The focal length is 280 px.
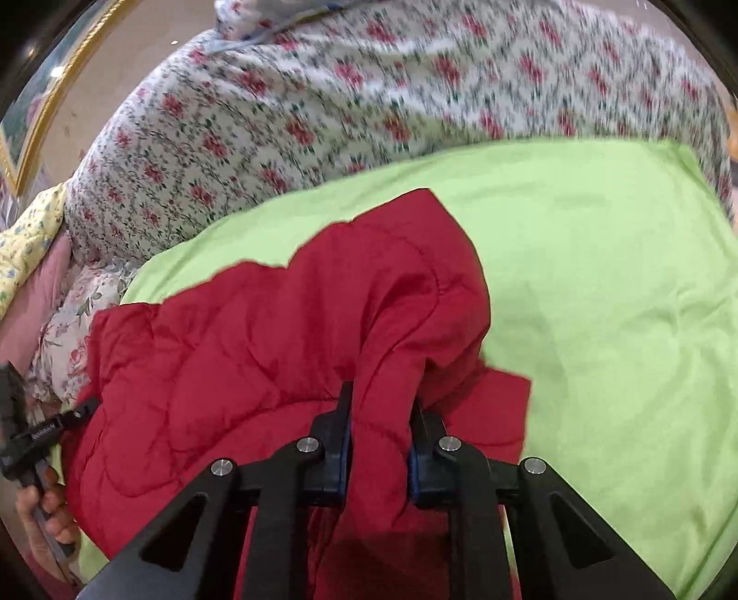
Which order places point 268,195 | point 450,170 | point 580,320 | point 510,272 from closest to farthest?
point 580,320, point 510,272, point 450,170, point 268,195

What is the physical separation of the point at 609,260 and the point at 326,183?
403 millimetres

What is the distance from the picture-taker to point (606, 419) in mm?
125

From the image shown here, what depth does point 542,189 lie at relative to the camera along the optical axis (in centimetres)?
27.1

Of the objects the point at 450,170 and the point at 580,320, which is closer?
the point at 580,320

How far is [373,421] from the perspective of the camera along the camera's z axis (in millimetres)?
82

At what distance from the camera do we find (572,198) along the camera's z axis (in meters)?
0.250

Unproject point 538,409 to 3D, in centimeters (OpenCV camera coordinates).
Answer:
(10.5, 5.9, 15.3)

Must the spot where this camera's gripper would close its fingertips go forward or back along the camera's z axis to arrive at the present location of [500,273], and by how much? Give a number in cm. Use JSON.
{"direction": "forward", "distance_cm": 10.2}

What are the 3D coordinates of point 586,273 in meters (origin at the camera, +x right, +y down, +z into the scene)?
(0.184, -0.037, 0.194)

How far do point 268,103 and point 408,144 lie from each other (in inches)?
8.67

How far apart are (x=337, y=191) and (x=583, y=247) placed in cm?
33.6

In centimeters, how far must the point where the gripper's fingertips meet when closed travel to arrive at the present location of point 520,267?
17.9

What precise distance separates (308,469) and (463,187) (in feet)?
1.118

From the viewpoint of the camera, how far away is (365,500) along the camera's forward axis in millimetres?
67

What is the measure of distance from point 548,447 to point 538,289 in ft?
0.421

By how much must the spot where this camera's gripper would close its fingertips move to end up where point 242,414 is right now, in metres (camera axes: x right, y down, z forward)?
(-0.072, 0.016, 0.006)

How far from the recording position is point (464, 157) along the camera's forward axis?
0.348 meters

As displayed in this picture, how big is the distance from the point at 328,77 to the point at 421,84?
13.5 cm

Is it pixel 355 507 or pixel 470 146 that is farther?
pixel 470 146

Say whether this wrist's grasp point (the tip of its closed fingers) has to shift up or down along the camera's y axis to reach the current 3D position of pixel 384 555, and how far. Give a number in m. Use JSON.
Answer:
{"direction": "down", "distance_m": 0.031}

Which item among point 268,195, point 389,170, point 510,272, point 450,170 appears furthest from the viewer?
point 268,195

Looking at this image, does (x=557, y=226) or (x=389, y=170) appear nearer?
(x=557, y=226)

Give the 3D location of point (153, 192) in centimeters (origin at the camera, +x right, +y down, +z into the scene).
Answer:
(-42.0, -23.6, 38.1)

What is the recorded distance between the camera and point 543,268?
0.216m

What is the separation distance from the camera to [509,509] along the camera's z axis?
60mm

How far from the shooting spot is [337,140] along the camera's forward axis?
14.36 inches
